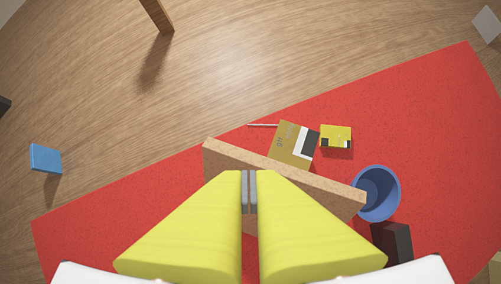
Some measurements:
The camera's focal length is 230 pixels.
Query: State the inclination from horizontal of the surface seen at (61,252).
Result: Around 0 deg
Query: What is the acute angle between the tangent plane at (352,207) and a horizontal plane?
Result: Around 57 deg
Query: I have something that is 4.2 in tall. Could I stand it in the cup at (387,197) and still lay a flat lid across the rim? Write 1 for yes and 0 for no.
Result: 0
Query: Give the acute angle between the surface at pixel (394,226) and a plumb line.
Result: Around 0 deg
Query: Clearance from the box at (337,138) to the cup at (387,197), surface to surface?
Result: Around 1.8 in
